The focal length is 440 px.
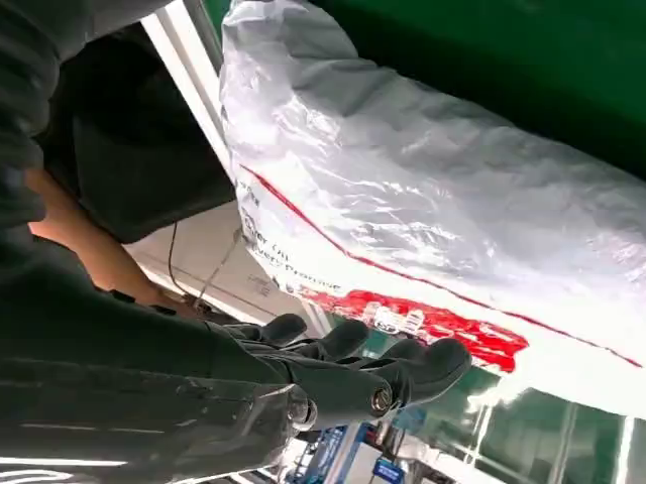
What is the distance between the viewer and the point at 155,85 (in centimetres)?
79.6

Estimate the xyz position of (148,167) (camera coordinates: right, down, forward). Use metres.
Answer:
(-0.270, -0.116, 0.692)

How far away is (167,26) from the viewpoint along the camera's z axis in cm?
24.8

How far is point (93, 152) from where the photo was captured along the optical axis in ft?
2.218

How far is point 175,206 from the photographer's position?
28.34 inches

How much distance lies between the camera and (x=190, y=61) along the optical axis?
10.51 inches

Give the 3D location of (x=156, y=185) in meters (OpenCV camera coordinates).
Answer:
(-0.261, -0.090, 0.701)

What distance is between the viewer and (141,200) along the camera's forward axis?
0.701m

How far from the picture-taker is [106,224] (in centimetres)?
69.6

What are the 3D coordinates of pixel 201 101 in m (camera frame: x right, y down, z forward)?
(-0.081, -0.095, 0.297)

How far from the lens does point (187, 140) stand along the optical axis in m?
0.699

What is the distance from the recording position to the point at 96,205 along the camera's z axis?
0.689m
